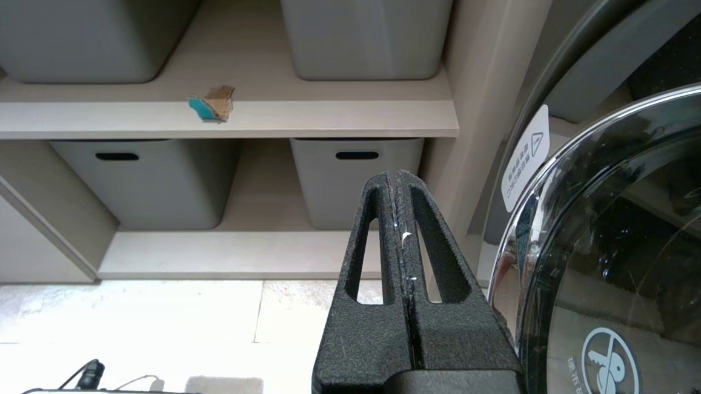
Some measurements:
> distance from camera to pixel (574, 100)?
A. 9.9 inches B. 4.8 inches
A.
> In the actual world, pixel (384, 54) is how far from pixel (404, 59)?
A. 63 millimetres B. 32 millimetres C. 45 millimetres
B.
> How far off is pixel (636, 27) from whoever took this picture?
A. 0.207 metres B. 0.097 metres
A.
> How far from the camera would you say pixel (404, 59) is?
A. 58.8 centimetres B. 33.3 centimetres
A.
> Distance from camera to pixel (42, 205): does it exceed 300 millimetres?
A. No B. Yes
B.
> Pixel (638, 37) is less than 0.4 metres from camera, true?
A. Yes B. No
A.
